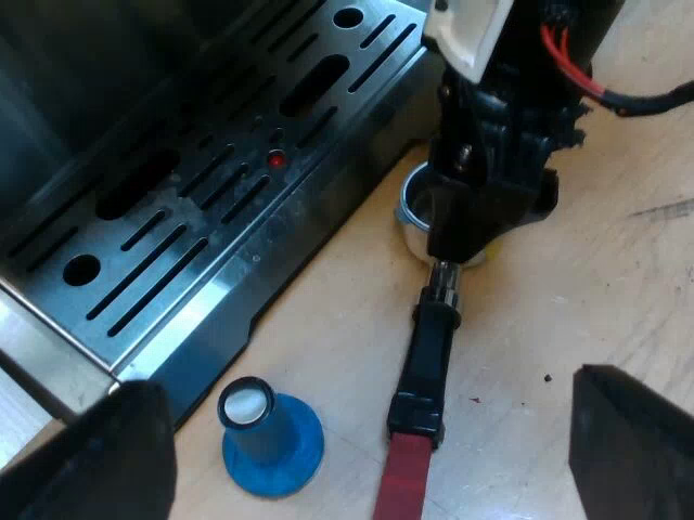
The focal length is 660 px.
Prompt: Is the blue tamper at (x=271, y=433) nearer the camera than the table at (x=564, y=314) is?
Response: Yes.

Prompt: Need depth of the metal holder at (x=428, y=358) from the camera.
Response: 13.0 inches.

Prompt: What's the z-distance of the spot at pixel (x=593, y=91) from the camera?
Response: 9.4 inches.

Prompt: Estimate the camera's range to the spot at pixel (x=296, y=191).
Response: 13.9 inches.

Prompt: how far is it the blue tamper at (x=271, y=433) to the table at (x=564, y=314)
Response: 6.9 inches.

Prompt: What's the distance to the spot at pixel (x=436, y=467) from the camera position?
Response: 12.9 inches.

